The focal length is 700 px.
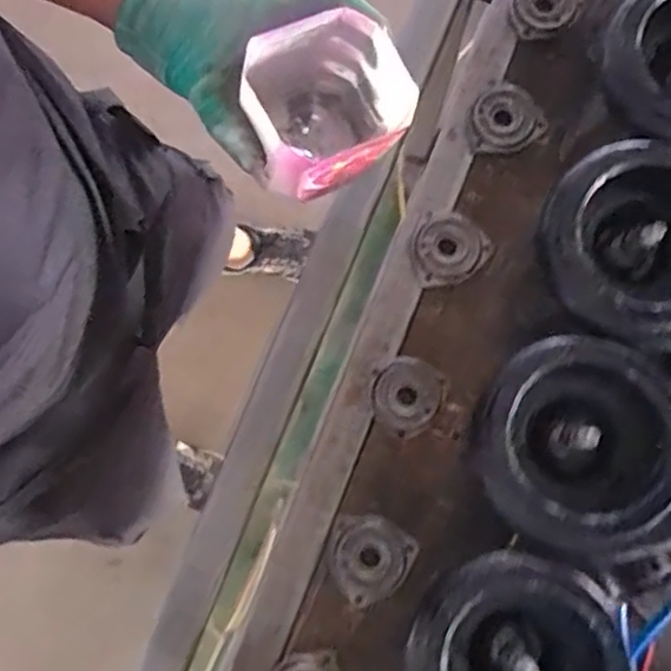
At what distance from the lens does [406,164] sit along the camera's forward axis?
1.299m

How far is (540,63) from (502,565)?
1.640 ft

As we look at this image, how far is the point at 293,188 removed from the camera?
0.415 metres

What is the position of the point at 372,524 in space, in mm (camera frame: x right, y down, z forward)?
(29, 148, 552)

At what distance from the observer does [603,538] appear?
0.379 meters

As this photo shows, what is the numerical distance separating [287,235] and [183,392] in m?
0.367

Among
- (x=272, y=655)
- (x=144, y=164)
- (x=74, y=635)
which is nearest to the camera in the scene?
(x=272, y=655)

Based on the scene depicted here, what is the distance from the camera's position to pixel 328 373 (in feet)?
4.876

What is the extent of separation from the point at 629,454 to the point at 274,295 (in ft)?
3.200

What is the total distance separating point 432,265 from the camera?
590 millimetres

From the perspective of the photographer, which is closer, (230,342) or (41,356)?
(41,356)

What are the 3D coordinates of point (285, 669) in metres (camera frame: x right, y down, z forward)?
(-0.037, 0.251, 0.529)

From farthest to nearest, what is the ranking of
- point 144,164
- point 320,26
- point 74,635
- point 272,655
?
point 74,635 > point 144,164 > point 272,655 > point 320,26

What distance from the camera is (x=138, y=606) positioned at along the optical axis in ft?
4.480

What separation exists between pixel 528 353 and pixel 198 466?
98.1 cm

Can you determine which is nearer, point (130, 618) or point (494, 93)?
point (494, 93)

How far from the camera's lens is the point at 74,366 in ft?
1.442

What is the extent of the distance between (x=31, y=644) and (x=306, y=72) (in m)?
1.228

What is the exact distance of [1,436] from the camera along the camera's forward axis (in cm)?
41.8

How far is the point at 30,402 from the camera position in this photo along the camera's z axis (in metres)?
0.416

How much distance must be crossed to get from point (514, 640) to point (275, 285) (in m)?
1.008

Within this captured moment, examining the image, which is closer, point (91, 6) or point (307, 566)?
point (91, 6)

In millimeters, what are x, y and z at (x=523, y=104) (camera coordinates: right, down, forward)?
(164, -202, 606)
